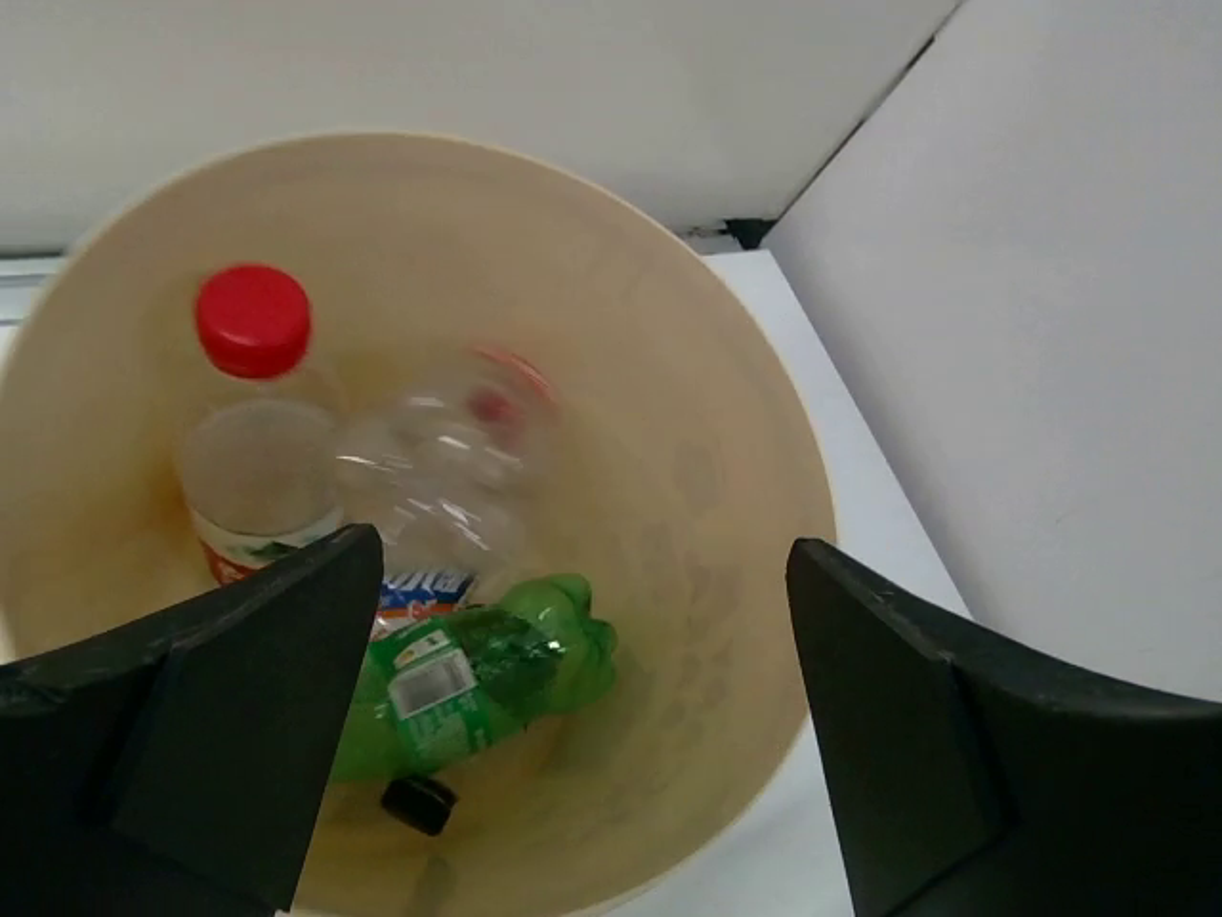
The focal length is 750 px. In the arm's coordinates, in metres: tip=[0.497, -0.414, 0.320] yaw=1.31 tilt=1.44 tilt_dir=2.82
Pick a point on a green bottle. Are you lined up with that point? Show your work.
Green bottle: pixel (476, 665)
Where the gripper would land if lowered vertically: (406, 718)
Error right in the image ≈ 0.025 m
Error up in the image ≈ 0.023 m
Image right, in the arm's axes = (cos(yaw), sin(yaw)) = (cos(1.31), sin(1.31)) = (0.258, 0.966)
Image up, in the arm's axes = (-sin(yaw), cos(yaw)) = (-0.966, 0.258)
Move = error right · image right + error up · image up = 0.025 · (0.258, 0.966) + 0.023 · (-0.966, 0.258) = (-0.016, 0.030) m
Target = tip + move = (0.497, -0.414) + (-0.016, 0.030) = (0.481, -0.384) m
Length of the move = √((-0.016)² + 0.030²) = 0.034 m
Lined up (within 0.02 m)? 0.034 ≥ 0.02, so no
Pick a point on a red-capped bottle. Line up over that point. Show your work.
Red-capped bottle: pixel (252, 447)
Where the gripper would land if lowered vertically: (406, 718)
Error right in the image ≈ -0.073 m
Error up in the image ≈ 0.072 m
Image right, in the arm's axes = (cos(yaw), sin(yaw)) = (cos(1.31), sin(1.31)) = (0.258, 0.966)
Image up, in the arm's axes = (-sin(yaw), cos(yaw)) = (-0.966, 0.258)
Move = error right · image right + error up · image up = -0.073 · (0.258, 0.966) + 0.072 · (-0.966, 0.258) = (-0.088, -0.052) m
Target = tip + move = (0.497, -0.414) + (-0.088, -0.052) = (0.409, -0.466) m
Length of the move = √((-0.088)² + (-0.052)²) = 0.102 m
Lined up before moving (within 0.02 m)? 0.102 ≥ 0.02, so no
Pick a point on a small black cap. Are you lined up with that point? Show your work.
Small black cap: pixel (417, 805)
Where the gripper would land if lowered vertically: (406, 718)
Error right in the image ≈ 0.014 m
Error up in the image ≈ -0.027 m
Image right, in the arm's axes = (cos(yaw), sin(yaw)) = (cos(1.31), sin(1.31)) = (0.258, 0.966)
Image up, in the arm's axes = (-sin(yaw), cos(yaw)) = (-0.966, 0.258)
Move = error right · image right + error up · image up = 0.014 · (0.258, 0.966) + (-0.027) · (-0.966, 0.258) = (0.030, 0.007) m
Target = tip + move = (0.497, -0.414) + (0.030, 0.007) = (0.527, -0.407) m
Length of the move = √(0.030² + 0.007²) = 0.031 m
Lined up (within 0.02 m)? 0.031 ≥ 0.02, so no
